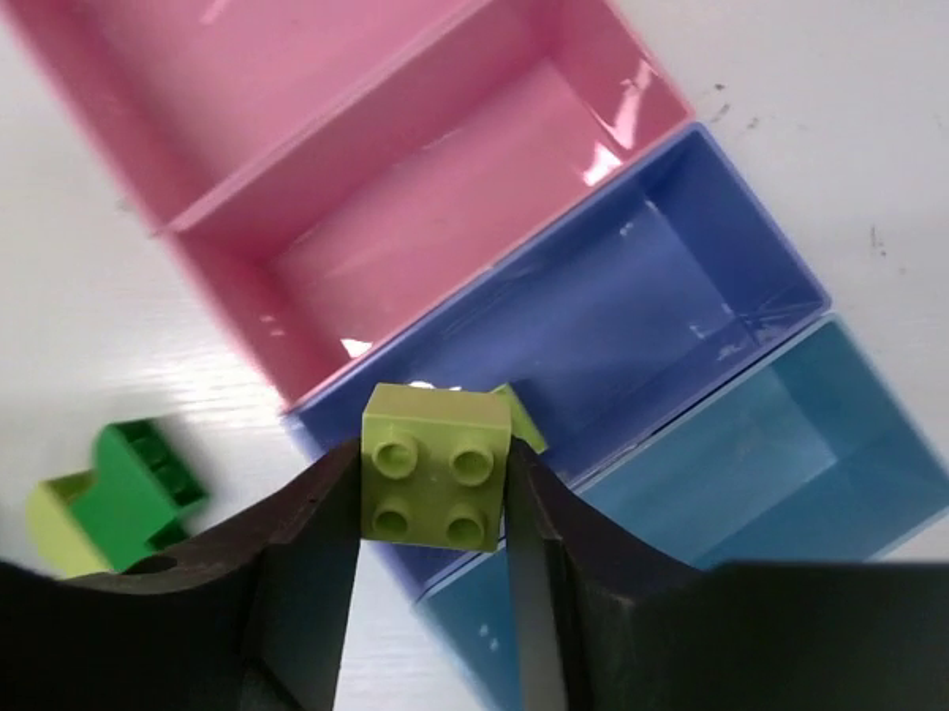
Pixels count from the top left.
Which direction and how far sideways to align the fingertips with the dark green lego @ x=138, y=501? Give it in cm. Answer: Left 12.4 cm.
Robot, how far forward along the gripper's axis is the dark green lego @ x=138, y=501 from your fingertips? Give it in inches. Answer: 1.6 in.
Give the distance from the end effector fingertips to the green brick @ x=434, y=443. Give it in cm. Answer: 1.8 cm.
